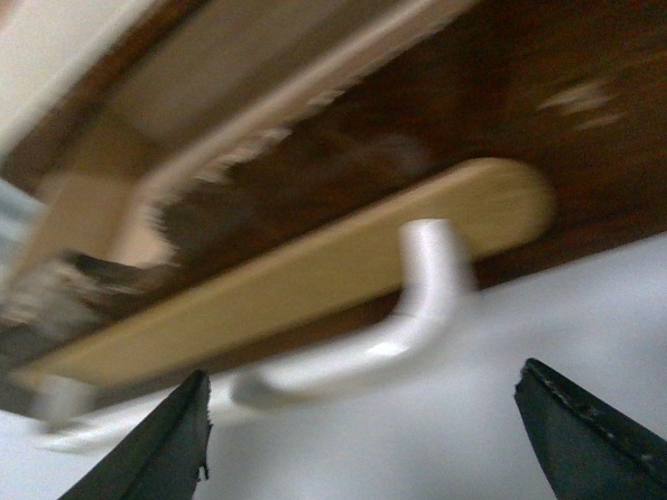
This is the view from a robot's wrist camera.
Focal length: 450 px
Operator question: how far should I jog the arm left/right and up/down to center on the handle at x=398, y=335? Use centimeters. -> Right 1.4 centimeters, then up 0.3 centimeters.
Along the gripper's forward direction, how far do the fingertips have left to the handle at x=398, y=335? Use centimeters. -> 1.0 centimeters.
